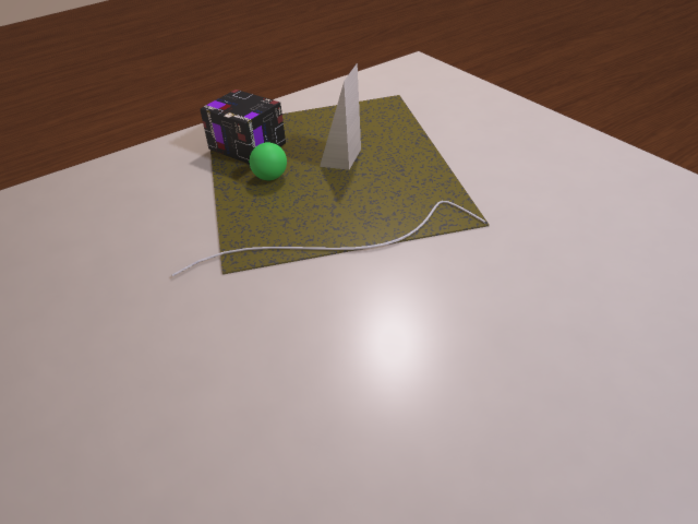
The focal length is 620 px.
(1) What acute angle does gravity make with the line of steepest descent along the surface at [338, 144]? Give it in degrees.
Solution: 0
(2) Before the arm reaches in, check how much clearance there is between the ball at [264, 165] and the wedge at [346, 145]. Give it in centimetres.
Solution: 5.6
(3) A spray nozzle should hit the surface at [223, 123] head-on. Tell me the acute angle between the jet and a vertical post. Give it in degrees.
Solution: 90
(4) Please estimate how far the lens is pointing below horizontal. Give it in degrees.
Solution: 40
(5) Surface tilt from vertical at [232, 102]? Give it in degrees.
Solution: 90
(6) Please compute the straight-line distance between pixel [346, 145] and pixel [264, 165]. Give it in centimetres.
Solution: 12.7
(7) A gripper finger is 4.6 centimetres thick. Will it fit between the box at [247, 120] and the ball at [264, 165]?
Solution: no
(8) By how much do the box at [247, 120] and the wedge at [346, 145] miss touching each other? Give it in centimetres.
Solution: 8.1
